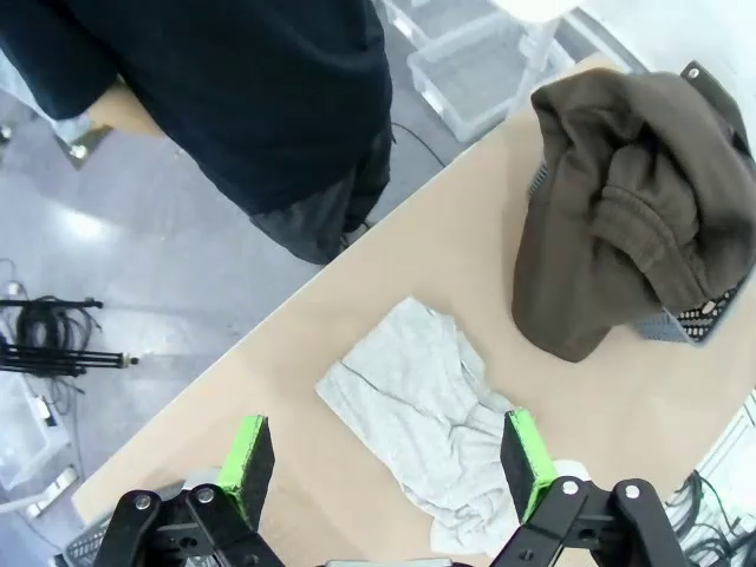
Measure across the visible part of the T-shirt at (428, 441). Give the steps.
Actual size ≈ 16.4 cm
Edges: (390, 470), (496, 392)
Size in pixels = sqrt((496 - 390)^2 + (470 - 392)^2) = 132 px
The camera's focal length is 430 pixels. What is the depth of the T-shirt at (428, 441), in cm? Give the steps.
Distance from the camera = focal length * actual size / size in pixels = 430 * 16.4 / 132 = 53.4 cm
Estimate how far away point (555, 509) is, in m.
0.084
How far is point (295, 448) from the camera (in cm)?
52.6
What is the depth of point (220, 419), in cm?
53.8
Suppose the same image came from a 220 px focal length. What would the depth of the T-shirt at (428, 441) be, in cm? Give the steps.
Distance from the camera = focal length * actual size / size in pixels = 220 * 16.4 / 132 = 27.3 cm
